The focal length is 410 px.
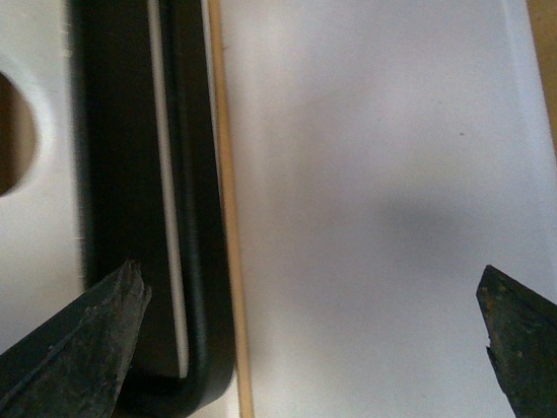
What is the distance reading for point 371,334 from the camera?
0.814ft

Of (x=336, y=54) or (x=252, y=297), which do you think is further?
(x=252, y=297)

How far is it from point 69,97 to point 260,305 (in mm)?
215

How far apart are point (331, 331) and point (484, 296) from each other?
0.17 m

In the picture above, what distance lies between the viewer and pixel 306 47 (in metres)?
0.28

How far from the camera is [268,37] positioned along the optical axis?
0.979 feet

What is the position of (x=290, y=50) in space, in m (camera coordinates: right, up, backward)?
(0.009, 0.113, -0.287)

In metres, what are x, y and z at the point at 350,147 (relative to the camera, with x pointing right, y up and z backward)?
(0.046, 0.039, -0.259)

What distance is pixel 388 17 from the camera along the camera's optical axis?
0.25 meters

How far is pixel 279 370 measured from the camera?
28.3cm

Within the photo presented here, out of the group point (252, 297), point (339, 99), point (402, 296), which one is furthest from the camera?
point (252, 297)

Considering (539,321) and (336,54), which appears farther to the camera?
(336,54)

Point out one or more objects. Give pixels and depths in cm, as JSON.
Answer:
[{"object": "drawer", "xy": [5, 288], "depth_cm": 10.0}]

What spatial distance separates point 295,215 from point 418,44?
131 millimetres

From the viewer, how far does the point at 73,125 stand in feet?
0.36

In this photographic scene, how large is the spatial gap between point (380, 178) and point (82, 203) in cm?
18.2

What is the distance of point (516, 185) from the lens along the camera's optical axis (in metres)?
0.21

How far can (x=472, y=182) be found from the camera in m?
0.22
